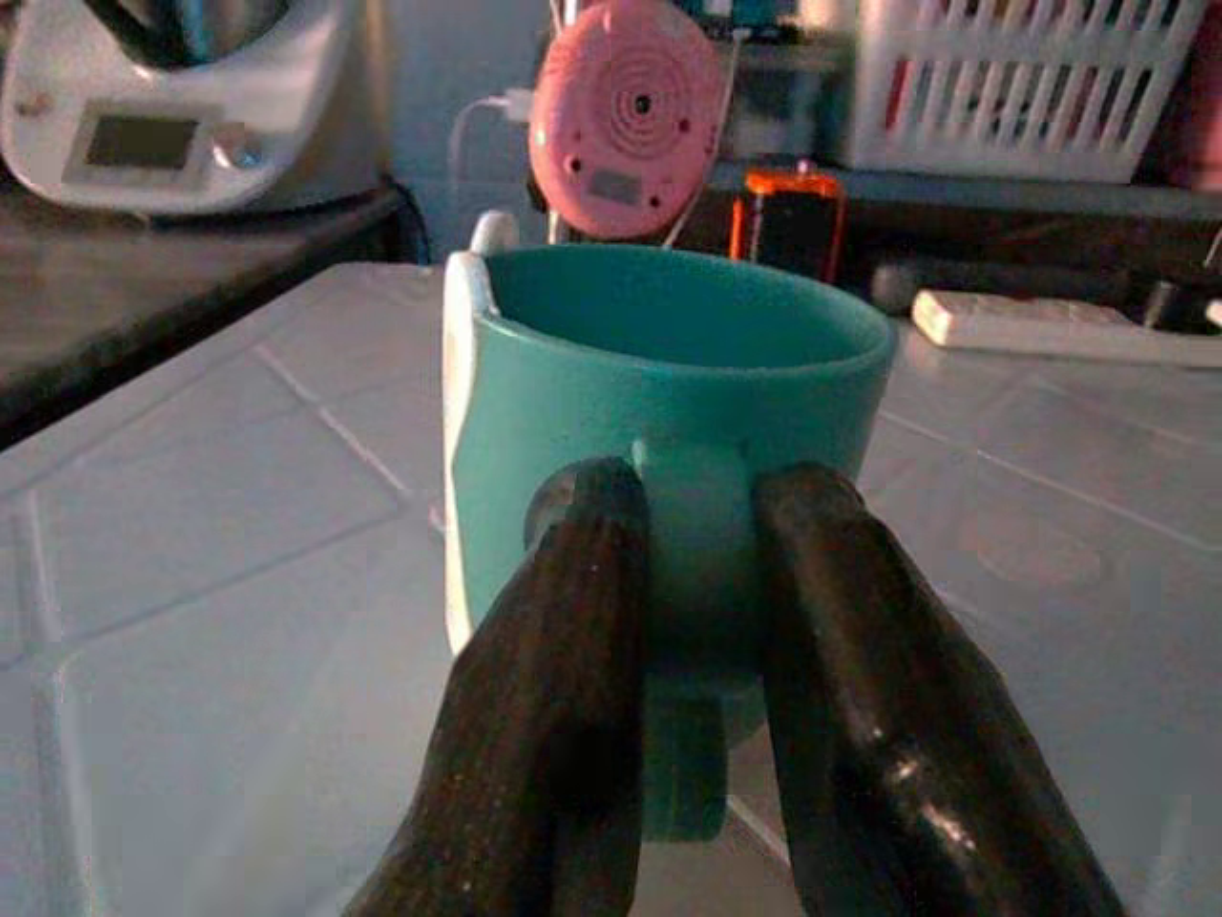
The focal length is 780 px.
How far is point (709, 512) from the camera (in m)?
0.089
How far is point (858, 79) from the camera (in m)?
0.538
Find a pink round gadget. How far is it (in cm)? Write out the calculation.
Pixel: (648, 115)
Endpoints: (534, 95), (719, 142)
Span in the image = √((719 − 534)² + (142 − 95)²) = 191 px
True span ≈ 13.0 cm
Distance = focal length × true span / span in the image = 780 × 13.0 / 191 = 53.1 cm
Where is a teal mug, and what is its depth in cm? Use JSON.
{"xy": [667, 421], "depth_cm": 10.4}
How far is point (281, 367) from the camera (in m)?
0.384
